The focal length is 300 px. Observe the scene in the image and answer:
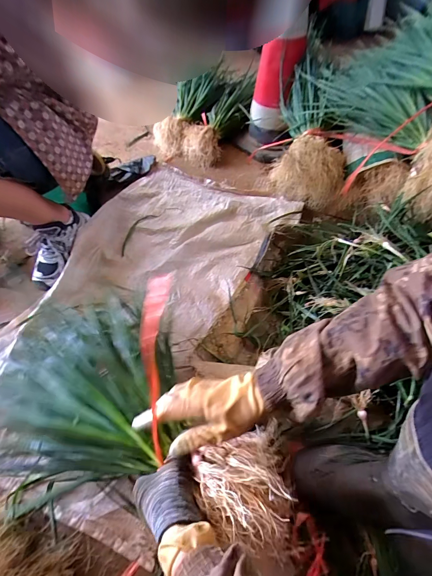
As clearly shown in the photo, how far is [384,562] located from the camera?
45.4 centimetres

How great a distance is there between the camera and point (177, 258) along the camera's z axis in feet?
2.729

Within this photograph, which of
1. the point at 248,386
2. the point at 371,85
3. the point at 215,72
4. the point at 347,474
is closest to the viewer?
the point at 248,386

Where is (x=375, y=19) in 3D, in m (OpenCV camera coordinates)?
(0.808, -1.360, 1.514)

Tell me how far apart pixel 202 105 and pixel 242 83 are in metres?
0.149

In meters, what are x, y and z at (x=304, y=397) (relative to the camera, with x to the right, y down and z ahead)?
(0.097, 0.120, 0.327)

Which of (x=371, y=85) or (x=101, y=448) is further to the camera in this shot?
(x=371, y=85)

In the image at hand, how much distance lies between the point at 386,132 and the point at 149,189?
0.685 metres

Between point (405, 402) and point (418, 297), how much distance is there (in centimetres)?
30.9

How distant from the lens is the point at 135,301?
30.04 inches

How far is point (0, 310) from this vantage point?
0.780 m

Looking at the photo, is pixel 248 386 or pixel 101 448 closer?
pixel 248 386

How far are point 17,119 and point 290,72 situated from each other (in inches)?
28.05

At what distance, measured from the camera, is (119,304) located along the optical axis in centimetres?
75.9

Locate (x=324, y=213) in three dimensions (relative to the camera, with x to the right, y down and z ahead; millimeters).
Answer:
(329, -225, 900)

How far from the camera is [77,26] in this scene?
2.509 feet

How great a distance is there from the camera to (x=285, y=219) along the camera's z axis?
2.869ft

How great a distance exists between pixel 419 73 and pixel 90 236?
895mm

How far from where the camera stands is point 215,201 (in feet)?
3.107

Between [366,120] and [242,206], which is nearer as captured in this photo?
[366,120]

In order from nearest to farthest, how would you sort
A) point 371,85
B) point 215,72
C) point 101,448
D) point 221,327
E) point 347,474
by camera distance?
point 101,448, point 347,474, point 221,327, point 371,85, point 215,72

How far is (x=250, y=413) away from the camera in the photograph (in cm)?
34.3

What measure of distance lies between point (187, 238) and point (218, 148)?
0.357 meters
